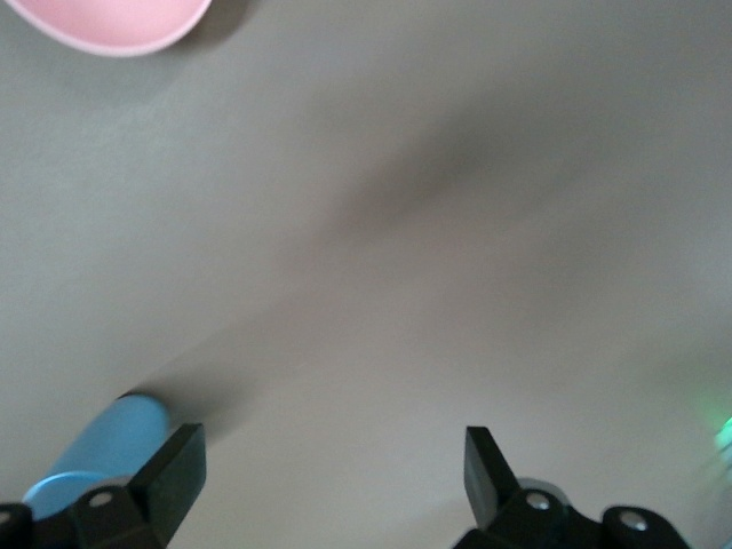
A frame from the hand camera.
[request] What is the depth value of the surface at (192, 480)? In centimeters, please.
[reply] Approx. 14.0 cm
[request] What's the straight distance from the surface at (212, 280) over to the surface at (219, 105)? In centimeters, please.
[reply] Approx. 14.3 cm
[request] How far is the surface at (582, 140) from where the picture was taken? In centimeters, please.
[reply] Approx. 37.1 cm
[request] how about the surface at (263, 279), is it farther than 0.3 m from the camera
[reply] Yes
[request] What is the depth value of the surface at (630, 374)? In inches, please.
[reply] Approx. 19.1 in
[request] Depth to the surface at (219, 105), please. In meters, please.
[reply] Approx. 0.326 m
